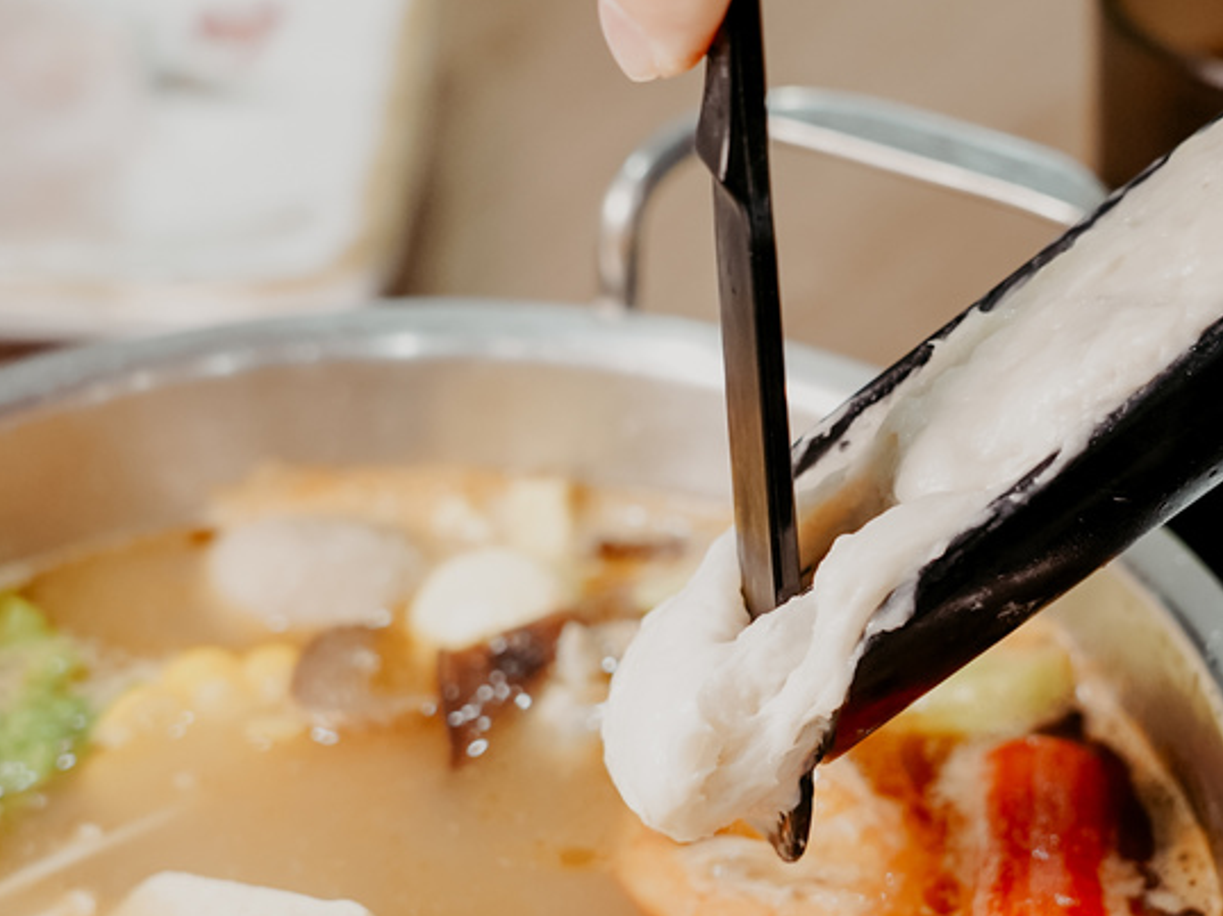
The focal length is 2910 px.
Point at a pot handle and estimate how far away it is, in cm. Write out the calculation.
Location: (849, 144)
Edges: (603, 198), (1078, 162)
Size in the image = √((1078 - 603)² + (198 - 162)²) = 476 px
Physical size ≈ 7.7 cm
Distance = focal length · physical size / size in the image = 2910 · 7.7 / 476 = 47.1 cm
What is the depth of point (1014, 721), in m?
0.450
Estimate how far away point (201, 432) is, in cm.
48.4
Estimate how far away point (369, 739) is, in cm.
45.6
